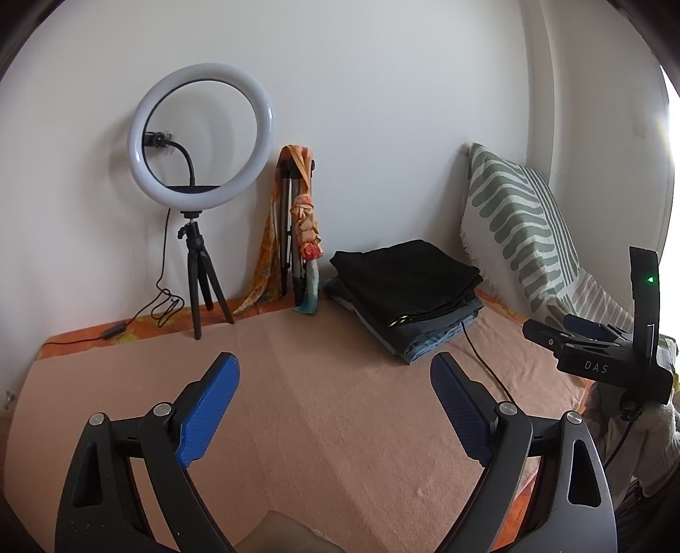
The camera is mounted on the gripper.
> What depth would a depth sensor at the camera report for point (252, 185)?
0.457 metres
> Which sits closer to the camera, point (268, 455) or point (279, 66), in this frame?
point (268, 455)
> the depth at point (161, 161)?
0.347 metres
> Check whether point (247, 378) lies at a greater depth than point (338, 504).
yes
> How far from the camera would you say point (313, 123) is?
0.446 metres
